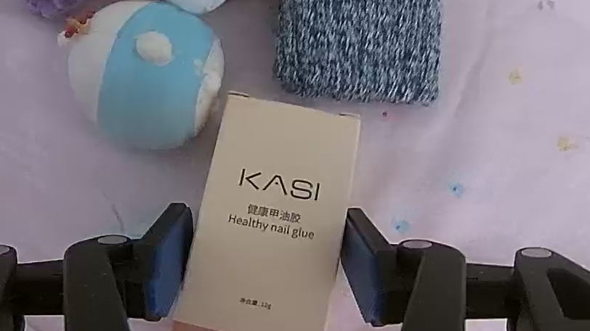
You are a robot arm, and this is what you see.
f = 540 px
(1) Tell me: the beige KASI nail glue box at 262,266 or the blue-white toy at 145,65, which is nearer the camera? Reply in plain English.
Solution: Weighing the beige KASI nail glue box at 262,266 against the blue-white toy at 145,65 for camera distance, the nearer is the beige KASI nail glue box.
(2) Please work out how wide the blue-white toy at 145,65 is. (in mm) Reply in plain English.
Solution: A grasp on the blue-white toy at 145,65 requires a jaw opening of about 45 mm.
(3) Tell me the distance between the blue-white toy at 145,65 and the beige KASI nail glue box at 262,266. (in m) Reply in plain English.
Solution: The beige KASI nail glue box at 262,266 lies at a distance from the blue-white toy at 145,65 of about 0.062 m.
